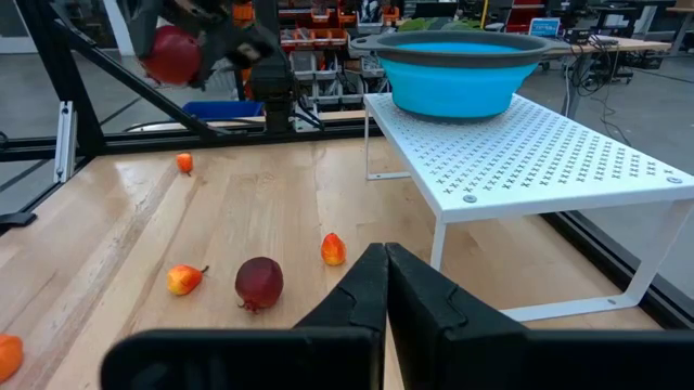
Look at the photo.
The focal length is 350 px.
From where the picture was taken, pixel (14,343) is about thirty centimetres away.
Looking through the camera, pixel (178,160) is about sixty-one centimetres away.
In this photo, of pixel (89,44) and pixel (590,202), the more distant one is pixel (89,44).
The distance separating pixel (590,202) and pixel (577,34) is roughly two hundred ninety centimetres.
